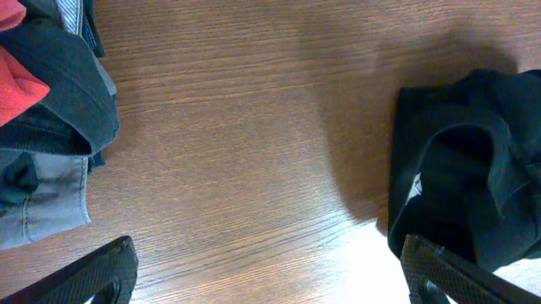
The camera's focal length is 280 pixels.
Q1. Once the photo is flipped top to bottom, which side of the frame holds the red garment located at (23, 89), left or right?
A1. Left

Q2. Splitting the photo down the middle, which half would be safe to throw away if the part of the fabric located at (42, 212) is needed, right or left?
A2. Right

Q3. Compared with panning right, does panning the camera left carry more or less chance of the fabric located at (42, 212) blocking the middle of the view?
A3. More

